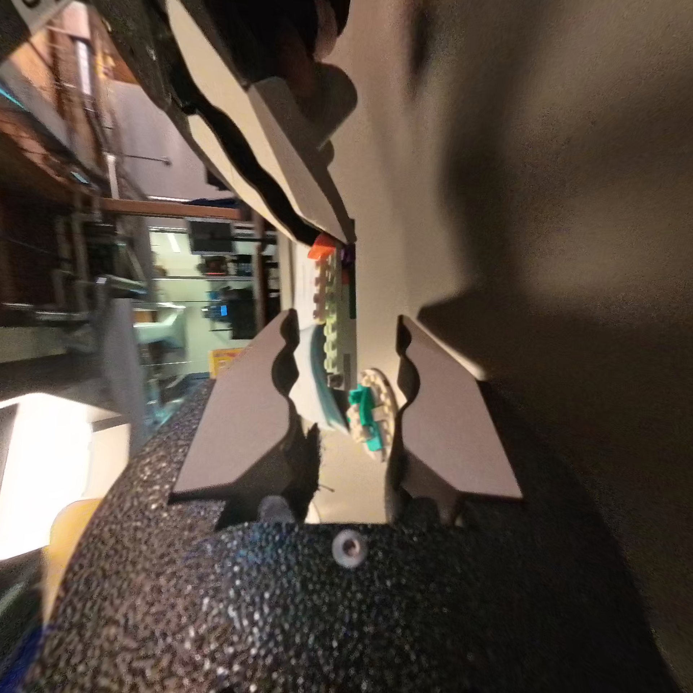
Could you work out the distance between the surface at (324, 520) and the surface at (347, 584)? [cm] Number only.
40.2
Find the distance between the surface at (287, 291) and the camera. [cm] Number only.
56.2
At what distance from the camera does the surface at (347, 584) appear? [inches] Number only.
1.8
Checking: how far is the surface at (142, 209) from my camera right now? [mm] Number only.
4312
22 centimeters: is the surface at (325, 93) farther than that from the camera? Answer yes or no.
no
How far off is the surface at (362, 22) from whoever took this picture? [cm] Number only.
18.6
